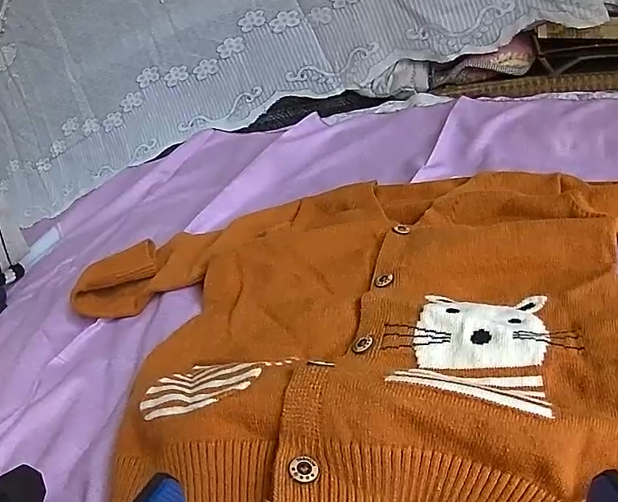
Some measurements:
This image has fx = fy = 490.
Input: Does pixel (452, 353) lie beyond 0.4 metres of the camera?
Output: nope
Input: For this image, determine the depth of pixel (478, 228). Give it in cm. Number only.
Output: 32.2
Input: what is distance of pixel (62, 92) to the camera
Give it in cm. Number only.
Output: 93.5
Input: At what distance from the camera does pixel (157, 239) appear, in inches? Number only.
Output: 22.8
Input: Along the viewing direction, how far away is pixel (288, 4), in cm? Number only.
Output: 77.5
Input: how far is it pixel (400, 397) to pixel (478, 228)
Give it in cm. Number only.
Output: 17.5
